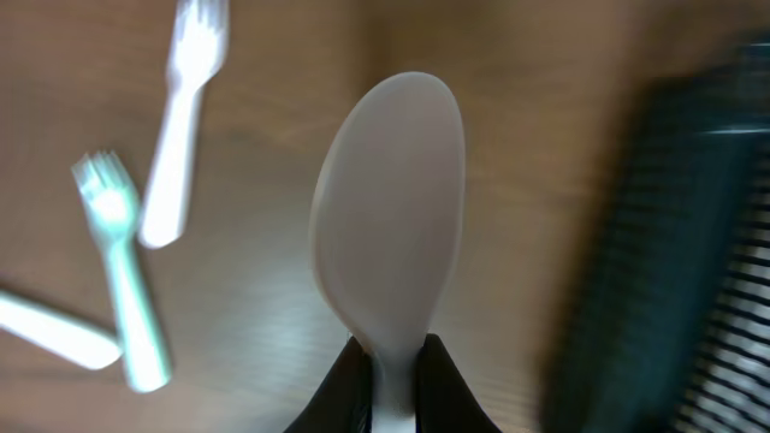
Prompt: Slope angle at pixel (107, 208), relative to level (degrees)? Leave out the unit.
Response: 7

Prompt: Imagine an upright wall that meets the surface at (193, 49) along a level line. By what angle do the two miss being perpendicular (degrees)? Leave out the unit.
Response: 1

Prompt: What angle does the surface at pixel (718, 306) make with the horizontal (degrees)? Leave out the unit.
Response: 84

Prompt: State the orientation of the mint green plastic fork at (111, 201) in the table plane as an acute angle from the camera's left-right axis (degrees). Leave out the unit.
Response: 79

